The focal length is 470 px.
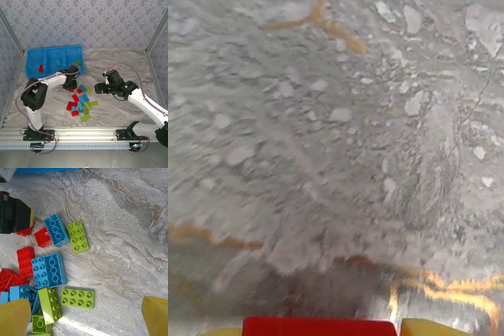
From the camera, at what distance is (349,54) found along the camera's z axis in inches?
3.78

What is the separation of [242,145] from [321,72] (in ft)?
0.07

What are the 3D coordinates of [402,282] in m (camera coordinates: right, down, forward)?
(0.015, 0.026, 0.107)

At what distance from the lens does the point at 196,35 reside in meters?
0.09

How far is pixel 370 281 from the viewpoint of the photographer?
106 millimetres

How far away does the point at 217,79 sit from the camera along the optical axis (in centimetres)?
9.4

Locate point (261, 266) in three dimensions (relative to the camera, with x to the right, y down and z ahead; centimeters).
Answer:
(-1.7, 2.2, 10.3)

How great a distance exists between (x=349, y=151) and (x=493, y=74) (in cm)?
3.5

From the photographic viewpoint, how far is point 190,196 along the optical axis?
3.85 inches

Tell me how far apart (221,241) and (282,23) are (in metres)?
0.05

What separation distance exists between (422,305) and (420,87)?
5.0 cm

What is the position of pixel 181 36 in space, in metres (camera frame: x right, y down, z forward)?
(-0.031, -0.026, 0.091)

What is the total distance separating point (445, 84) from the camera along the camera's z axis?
99 millimetres

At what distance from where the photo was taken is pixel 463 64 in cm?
9.9

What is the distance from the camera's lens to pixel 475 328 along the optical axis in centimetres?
11.2

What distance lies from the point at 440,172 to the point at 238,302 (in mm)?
53

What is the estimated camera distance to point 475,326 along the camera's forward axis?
4.40 inches
